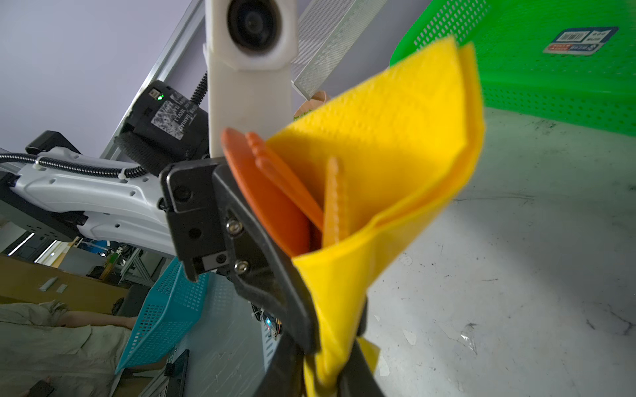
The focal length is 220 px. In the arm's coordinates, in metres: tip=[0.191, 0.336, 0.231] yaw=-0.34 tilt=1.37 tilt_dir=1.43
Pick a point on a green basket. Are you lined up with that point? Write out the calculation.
Green basket: at (573, 88)
Going straight down, the gripper lands at: (311, 319)
Error right in the picture ≈ 0.175 m
Error up in the picture ≈ 0.139 m
Picture right, in the arm's axes = (cos(yaw), sin(yaw)) = (cos(-0.34), sin(-0.34)) = (0.943, -0.333)
Picture up, in the arm's axes = (-sin(yaw), cos(yaw)) = (0.333, 0.943)
Move = error right · picture right + error up · picture up = 0.175 · (0.943, -0.333) + 0.139 · (0.333, 0.943) = (0.211, 0.073) m
Goal = tip + move = (0.191, 0.336) + (0.211, 0.073) = (0.402, 0.409) m
Length of the move = √(0.211² + 0.073²) = 0.223 m
Lined up (within 0.02 m)? 0.223 ≥ 0.02, so no
